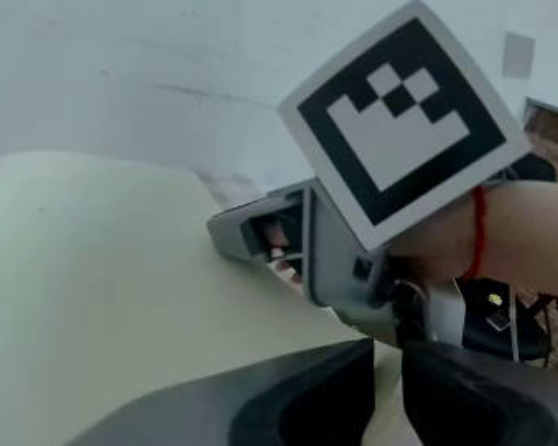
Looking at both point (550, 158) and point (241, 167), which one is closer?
point (241, 167)

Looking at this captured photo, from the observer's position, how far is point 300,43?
0.435 meters

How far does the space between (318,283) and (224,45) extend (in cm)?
45.0

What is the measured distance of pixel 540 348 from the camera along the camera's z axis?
0.527 meters

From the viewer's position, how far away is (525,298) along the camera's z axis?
0.814 meters

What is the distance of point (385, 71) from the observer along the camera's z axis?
0.067 m

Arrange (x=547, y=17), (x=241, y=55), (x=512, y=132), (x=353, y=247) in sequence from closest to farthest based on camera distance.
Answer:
(x=512, y=132) → (x=353, y=247) → (x=241, y=55) → (x=547, y=17)

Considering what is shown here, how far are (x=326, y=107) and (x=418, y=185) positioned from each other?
0.135 ft

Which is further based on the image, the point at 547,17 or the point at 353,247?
the point at 547,17

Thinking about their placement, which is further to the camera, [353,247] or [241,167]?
[241,167]

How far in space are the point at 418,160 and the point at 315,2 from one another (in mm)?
521

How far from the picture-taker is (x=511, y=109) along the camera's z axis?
0.763 metres

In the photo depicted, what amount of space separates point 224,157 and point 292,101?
0.438 metres

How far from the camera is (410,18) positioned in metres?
0.059

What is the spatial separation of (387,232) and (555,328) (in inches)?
63.04

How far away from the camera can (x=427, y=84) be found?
0.198 feet

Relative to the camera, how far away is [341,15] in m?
0.424

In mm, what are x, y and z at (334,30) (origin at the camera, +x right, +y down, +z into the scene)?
(84, -404, 440)

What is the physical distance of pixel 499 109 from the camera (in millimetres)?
50

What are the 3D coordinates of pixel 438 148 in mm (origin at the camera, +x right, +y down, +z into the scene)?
(47, -24, 63)

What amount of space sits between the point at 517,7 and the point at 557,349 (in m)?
1.841

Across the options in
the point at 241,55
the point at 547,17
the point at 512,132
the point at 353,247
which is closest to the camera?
the point at 512,132

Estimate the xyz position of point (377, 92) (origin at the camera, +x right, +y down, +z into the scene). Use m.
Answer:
(0.029, -0.042, 0.070)
